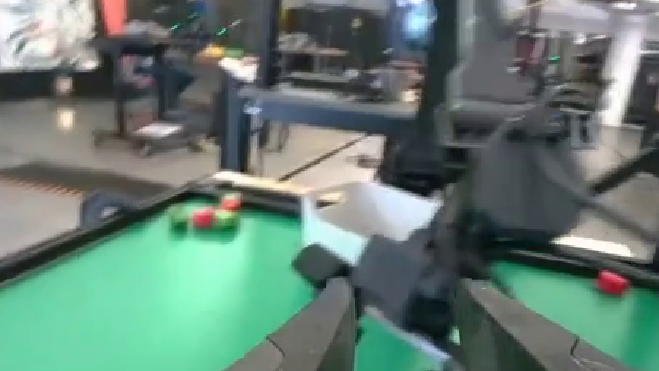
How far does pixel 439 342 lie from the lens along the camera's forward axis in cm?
29.7

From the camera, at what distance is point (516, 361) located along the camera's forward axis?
0.070 m

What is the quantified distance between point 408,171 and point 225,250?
0.273 metres

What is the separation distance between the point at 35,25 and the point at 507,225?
603.5 centimetres

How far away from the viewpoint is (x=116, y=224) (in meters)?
0.660

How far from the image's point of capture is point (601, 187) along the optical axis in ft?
1.964

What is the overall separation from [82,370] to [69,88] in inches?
229.28

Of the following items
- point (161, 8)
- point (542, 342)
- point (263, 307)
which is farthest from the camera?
point (161, 8)

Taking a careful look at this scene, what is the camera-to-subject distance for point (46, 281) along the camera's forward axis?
519 mm

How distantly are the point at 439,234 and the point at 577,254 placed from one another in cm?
45.1

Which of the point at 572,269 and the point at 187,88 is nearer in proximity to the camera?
the point at 572,269

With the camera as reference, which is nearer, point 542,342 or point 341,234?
point 542,342

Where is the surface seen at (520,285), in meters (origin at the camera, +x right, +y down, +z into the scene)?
(0.250, 0.131, 0.594)

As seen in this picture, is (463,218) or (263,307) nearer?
(463,218)

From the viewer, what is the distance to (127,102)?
185.72 inches

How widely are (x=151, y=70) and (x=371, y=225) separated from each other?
435.3 cm

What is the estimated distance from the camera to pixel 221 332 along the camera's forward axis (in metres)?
0.450

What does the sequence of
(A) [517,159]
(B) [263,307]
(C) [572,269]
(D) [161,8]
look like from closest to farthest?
(A) [517,159] < (B) [263,307] < (C) [572,269] < (D) [161,8]

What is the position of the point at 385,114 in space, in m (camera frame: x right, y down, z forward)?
(0.122, -0.152, 1.029)

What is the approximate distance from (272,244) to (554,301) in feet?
1.226

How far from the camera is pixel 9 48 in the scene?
511.2 cm

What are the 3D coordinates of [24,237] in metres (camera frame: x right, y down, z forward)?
(-1.593, 0.276, 2.569)

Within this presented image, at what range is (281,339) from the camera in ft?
0.244
